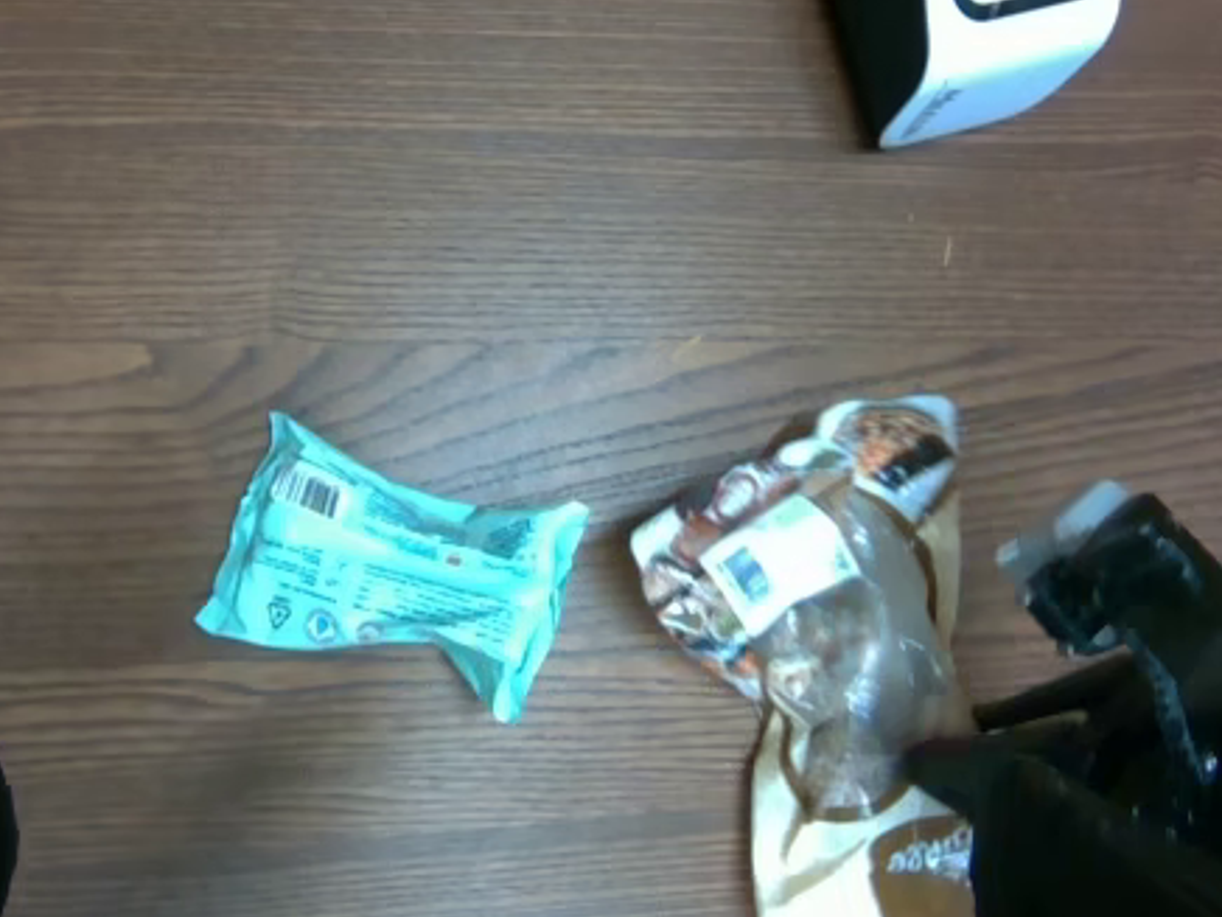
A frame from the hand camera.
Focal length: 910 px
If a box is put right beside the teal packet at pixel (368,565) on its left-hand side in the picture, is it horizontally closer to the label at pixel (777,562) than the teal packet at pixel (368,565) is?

no

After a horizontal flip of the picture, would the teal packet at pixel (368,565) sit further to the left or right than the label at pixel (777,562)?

right

